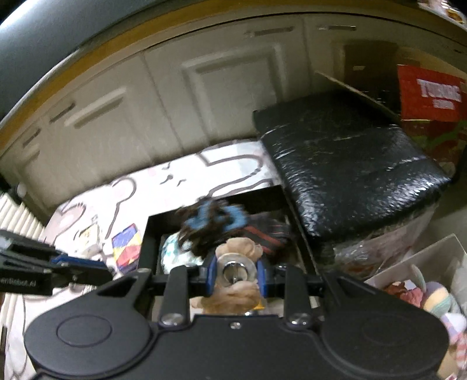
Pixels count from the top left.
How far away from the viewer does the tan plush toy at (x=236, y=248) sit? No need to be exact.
0.13 metres

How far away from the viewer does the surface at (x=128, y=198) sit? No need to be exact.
0.47 metres

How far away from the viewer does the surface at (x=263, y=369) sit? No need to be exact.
0.04 metres

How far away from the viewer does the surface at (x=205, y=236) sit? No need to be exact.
0.22 metres

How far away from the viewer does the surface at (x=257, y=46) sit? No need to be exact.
0.37 metres

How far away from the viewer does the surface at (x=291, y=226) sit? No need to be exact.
0.27 metres

